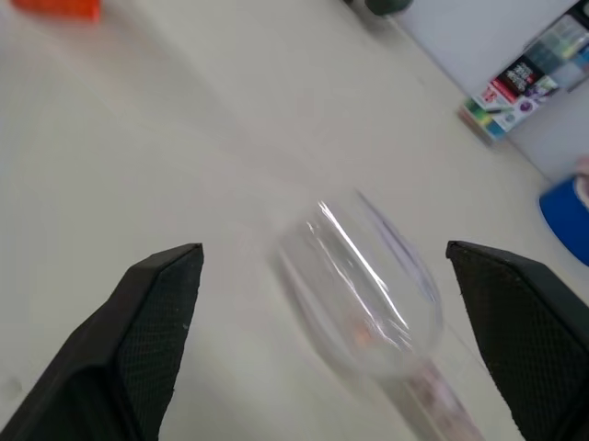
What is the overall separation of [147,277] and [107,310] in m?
0.01

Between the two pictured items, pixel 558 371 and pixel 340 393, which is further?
pixel 340 393

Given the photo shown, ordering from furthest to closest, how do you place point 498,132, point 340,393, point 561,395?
point 498,132, point 340,393, point 561,395

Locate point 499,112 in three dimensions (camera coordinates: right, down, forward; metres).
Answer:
(0.270, -0.143, 0.466)

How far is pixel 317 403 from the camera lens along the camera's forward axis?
0.587 ft

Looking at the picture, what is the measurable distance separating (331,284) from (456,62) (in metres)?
0.49

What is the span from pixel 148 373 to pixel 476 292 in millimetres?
76

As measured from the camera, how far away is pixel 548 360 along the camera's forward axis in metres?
0.06

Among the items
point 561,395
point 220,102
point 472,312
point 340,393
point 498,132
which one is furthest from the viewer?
point 498,132

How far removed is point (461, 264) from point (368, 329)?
5.26 inches

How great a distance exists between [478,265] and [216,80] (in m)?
0.25

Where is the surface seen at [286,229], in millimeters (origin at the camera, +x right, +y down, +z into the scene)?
(-3, 5, 234)

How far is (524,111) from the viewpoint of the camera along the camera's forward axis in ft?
1.50

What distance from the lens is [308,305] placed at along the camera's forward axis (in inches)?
8.25

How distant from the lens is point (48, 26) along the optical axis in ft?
0.77

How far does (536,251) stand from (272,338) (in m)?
0.35

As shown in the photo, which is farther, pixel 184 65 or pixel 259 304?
pixel 184 65

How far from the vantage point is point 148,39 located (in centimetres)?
27.2

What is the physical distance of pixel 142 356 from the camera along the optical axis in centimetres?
6.4

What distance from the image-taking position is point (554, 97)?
0.49 meters

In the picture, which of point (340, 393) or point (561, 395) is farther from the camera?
point (340, 393)

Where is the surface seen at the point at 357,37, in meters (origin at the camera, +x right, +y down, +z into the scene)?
(0.088, -0.245, 0.475)

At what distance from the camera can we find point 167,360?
7.5 cm
